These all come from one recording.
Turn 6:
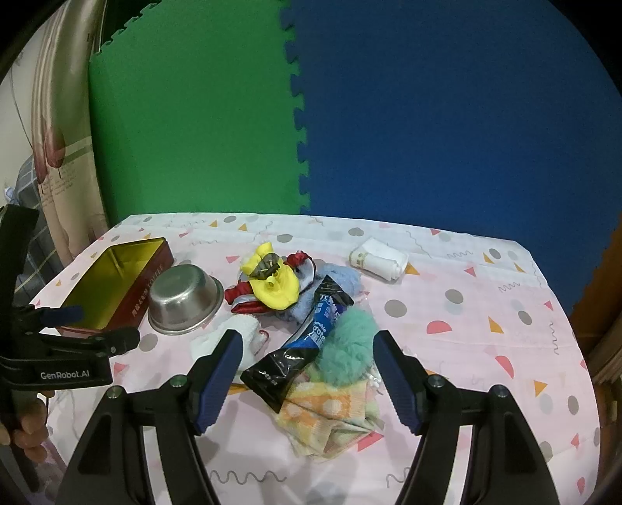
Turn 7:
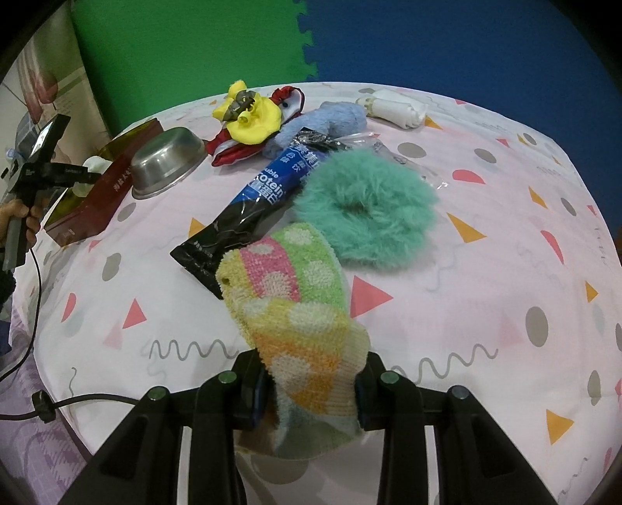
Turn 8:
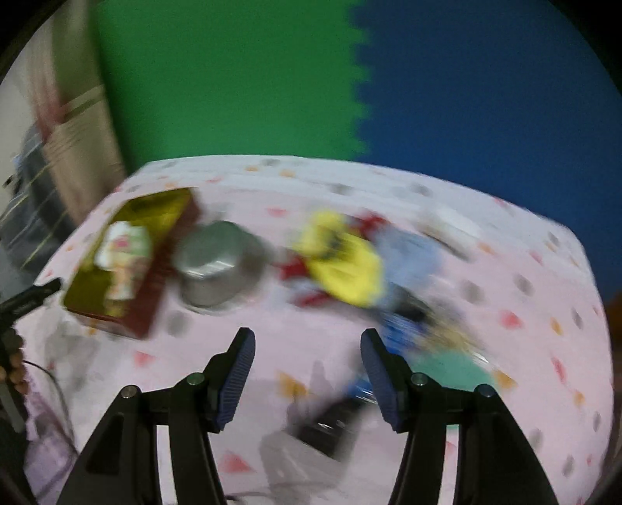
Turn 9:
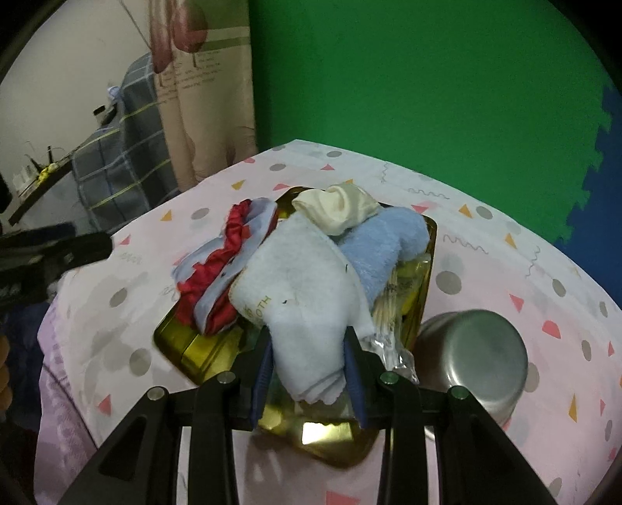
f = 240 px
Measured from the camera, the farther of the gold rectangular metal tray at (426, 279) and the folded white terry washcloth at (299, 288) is the gold rectangular metal tray.
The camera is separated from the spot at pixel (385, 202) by 327 mm.
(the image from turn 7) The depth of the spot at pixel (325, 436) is 77 mm.
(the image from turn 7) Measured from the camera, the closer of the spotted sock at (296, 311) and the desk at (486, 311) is the spotted sock.
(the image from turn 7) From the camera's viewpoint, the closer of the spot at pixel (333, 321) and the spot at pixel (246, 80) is the spot at pixel (333, 321).
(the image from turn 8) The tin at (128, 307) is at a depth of 192 mm.
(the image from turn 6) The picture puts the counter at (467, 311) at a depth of 284 mm.
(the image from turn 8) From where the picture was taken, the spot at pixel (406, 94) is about 296 mm away.
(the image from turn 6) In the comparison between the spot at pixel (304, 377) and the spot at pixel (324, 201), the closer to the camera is the spot at pixel (304, 377).
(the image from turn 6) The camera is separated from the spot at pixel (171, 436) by 48 mm.
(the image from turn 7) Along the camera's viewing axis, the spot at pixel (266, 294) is 111 mm out.
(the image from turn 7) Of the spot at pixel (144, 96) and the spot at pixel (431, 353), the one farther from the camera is the spot at pixel (144, 96).
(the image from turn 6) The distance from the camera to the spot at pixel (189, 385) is 71 mm.
